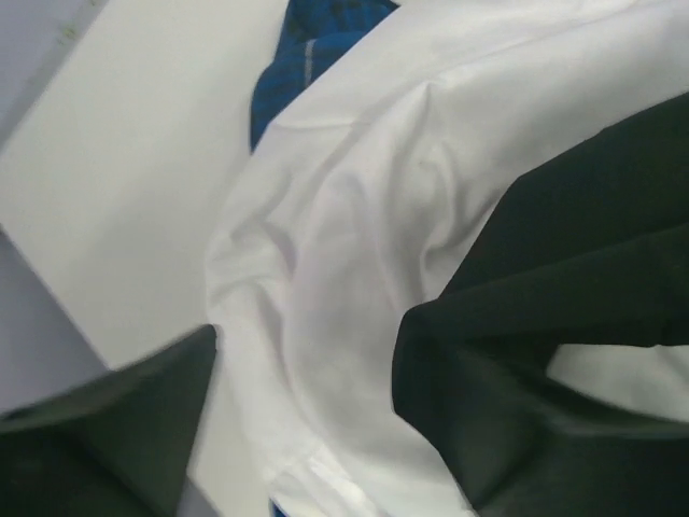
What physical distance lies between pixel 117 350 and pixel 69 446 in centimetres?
32.6

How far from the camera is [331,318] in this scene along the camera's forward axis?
0.652ft

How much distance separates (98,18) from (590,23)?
358mm

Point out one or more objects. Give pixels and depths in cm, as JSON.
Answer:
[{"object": "white shirt", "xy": [345, 247], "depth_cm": 18.9}, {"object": "blue cloth", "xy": [312, 43], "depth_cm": 23.6}]

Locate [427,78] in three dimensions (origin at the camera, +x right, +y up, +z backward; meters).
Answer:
(0.033, 0.078, -0.176)

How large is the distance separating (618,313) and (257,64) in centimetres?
28.3

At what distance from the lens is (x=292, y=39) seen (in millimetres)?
252

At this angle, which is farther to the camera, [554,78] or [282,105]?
[282,105]

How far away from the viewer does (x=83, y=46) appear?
0.339 meters

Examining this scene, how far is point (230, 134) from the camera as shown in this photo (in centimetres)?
30.7

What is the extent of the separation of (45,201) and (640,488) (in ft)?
1.435

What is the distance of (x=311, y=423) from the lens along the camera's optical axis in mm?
217

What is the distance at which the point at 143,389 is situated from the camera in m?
0.089

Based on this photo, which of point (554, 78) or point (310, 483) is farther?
point (310, 483)

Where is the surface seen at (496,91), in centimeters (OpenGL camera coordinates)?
(6.2, 7.2, -17.5)

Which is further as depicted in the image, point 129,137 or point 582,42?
point 129,137

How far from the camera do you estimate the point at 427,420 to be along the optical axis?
0.427 ft

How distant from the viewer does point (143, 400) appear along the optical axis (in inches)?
3.49
